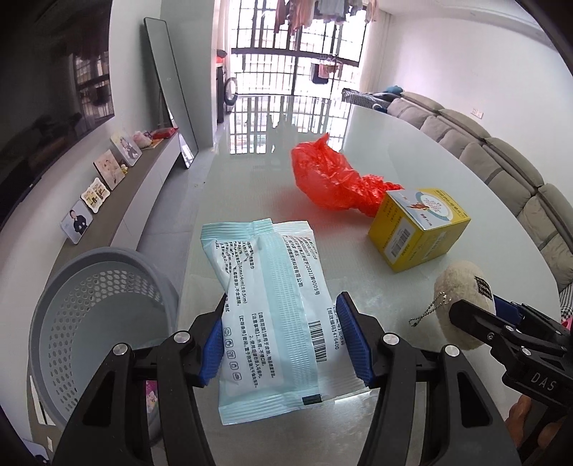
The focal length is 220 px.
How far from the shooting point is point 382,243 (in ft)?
0.752

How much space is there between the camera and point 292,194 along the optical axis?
0.981 feet

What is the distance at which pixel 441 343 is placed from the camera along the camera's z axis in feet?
0.522

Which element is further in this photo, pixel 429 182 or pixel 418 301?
pixel 429 182

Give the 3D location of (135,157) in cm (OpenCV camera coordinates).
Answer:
(-92.9, -50.8, 105.2)

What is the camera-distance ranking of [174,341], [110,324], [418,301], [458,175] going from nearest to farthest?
[174,341] < [418,301] < [110,324] < [458,175]

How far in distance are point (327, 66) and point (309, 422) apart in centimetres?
369.7

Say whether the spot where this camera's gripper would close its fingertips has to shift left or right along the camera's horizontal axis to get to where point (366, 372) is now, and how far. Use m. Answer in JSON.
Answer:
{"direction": "right", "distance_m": 0.029}

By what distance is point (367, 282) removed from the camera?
208 millimetres

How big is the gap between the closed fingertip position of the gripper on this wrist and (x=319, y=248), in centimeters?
11.3

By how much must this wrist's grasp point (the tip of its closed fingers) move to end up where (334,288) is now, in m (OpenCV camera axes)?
(0.046, 0.011, 0.070)

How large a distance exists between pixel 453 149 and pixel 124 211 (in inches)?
102.28

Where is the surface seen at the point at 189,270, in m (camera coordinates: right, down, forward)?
(-0.094, 0.030, 0.198)

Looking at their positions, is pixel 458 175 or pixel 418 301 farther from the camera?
pixel 458 175

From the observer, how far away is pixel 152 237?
45.89 inches

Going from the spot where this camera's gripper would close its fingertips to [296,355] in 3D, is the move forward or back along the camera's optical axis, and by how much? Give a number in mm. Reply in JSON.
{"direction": "back", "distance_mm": 45}

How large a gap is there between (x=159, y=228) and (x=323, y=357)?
55.41 inches

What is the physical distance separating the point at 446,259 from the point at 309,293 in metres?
0.249

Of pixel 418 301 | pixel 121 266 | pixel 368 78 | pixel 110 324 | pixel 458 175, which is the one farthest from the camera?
pixel 368 78

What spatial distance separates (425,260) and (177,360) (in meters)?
0.265

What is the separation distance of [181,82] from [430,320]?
2.313m

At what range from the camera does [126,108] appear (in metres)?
1.008

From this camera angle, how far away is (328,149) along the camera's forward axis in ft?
0.735

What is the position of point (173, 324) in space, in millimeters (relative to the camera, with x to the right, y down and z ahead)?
(-105, 79, 174)

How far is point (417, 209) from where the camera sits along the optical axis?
192mm

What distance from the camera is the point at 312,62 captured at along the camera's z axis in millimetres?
2696

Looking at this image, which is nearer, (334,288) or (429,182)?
(334,288)
